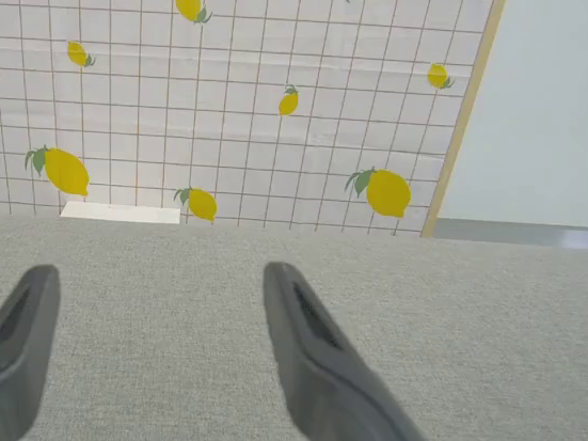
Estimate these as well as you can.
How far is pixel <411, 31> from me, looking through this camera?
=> 35.4 in
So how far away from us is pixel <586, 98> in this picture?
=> 46.9 in
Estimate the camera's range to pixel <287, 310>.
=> 3.7 in
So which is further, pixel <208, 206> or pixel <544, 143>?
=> pixel <544, 143>
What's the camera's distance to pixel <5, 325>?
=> 3.1 in
